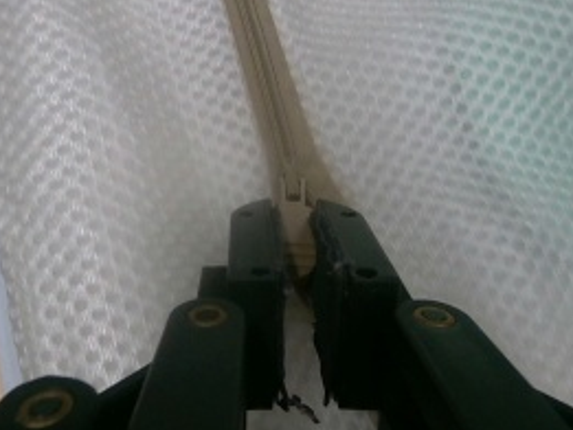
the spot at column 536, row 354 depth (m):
0.12
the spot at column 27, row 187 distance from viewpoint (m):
0.12
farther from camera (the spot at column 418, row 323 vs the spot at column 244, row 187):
spot at column 244, row 187
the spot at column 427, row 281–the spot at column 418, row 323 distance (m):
0.06
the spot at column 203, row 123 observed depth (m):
0.13
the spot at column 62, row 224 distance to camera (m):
0.12
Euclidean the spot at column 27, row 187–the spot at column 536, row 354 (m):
0.14
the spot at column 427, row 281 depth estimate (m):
0.13
